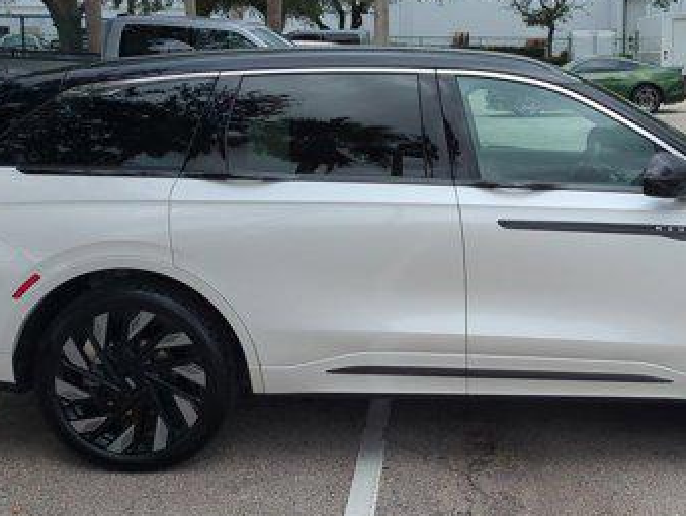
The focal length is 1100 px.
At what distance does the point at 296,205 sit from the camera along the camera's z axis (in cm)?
449

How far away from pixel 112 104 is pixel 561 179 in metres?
1.93

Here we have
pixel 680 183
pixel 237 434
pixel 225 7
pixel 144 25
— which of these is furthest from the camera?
pixel 225 7

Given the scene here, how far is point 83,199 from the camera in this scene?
465 cm

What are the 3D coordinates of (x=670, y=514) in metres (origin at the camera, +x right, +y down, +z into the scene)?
(1.27, 1.00, 4.17)

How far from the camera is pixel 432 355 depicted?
447cm

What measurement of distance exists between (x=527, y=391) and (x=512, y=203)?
0.78 m

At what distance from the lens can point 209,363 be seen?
4.55 m

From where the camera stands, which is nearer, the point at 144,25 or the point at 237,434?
the point at 237,434

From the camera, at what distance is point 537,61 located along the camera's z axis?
4652 millimetres

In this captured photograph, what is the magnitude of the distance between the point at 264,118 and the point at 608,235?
1.51 meters

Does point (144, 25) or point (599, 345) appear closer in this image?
point (599, 345)

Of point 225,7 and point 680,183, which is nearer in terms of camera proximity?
point 680,183

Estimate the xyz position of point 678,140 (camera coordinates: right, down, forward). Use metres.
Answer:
(1.39, -0.49, 4.45)

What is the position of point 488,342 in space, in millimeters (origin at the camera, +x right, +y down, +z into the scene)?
(589, 344, 4423)

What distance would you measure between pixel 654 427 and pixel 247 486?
6.31 feet

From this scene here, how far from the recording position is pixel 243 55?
484 cm

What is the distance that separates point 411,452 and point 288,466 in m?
0.55

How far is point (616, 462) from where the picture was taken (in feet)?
15.4

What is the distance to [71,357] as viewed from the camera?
15.2 ft

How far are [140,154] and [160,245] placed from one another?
439 mm

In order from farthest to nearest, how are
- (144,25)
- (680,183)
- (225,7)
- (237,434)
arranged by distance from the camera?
(225,7), (144,25), (237,434), (680,183)

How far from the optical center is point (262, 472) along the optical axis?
473cm
